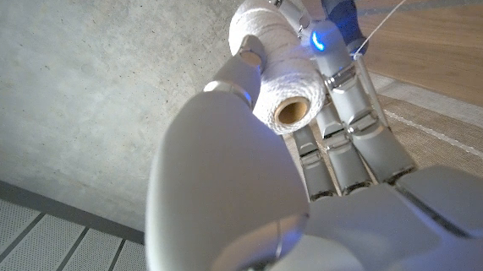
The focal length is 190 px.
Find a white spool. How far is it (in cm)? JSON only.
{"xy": [292, 96], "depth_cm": 12.2}
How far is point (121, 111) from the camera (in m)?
0.873
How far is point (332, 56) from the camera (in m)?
0.108
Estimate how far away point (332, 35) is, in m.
0.108
